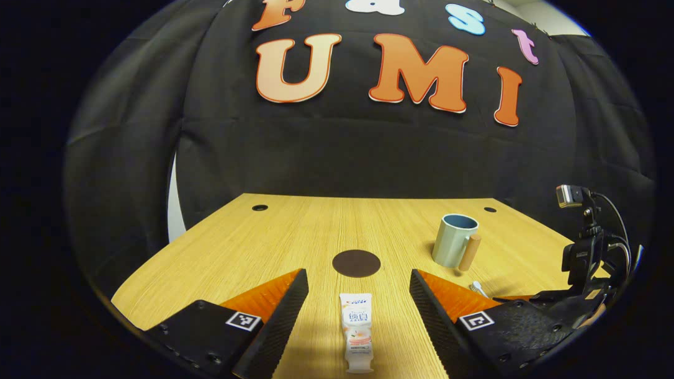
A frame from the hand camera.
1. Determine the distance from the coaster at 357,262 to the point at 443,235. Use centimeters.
around 18.7 cm
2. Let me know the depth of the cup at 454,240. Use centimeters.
around 31.3 cm
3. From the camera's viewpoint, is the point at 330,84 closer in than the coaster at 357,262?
nope
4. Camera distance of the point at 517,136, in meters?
around 0.613 m
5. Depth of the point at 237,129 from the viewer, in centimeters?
around 68.6 cm
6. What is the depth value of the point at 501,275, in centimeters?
around 26.8 cm
